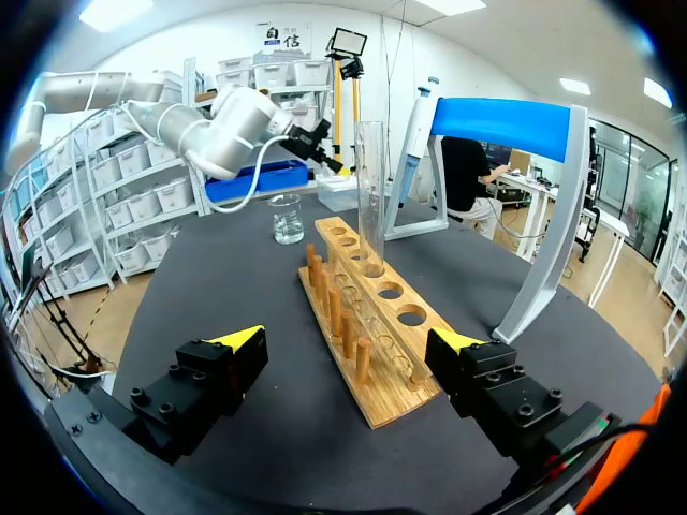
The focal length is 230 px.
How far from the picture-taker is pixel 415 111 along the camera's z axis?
0.295m

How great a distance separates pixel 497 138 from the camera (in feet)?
0.675

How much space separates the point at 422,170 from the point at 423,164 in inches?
3.00

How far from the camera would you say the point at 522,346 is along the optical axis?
0.629ft

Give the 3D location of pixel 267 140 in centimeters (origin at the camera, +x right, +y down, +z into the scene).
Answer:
(-18.0, -24.9, 44.6)

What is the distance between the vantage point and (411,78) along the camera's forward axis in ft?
7.097

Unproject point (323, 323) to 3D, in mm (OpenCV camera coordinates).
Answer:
(-27, 80, 239)

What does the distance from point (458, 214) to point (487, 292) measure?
1.469 meters

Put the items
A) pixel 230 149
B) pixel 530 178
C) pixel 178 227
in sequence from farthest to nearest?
1. pixel 178 227
2. pixel 530 178
3. pixel 230 149

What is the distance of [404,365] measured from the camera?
0.615 ft

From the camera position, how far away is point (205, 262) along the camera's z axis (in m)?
0.379

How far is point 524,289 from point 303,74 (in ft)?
6.364

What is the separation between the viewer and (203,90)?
1401mm

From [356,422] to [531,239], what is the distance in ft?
6.242

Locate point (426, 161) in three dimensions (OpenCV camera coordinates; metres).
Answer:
(1.017, -1.147, 2.643)

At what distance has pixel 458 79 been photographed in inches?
92.91

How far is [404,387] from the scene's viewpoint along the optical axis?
0.544 ft

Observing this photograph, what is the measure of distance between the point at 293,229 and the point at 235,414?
1.094 ft

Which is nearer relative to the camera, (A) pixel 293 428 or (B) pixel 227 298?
(A) pixel 293 428

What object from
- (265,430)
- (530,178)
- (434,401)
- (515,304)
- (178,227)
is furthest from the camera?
(178,227)

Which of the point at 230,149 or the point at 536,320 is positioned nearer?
the point at 536,320

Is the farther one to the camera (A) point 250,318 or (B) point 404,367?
(A) point 250,318

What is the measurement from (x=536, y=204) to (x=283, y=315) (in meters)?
1.802
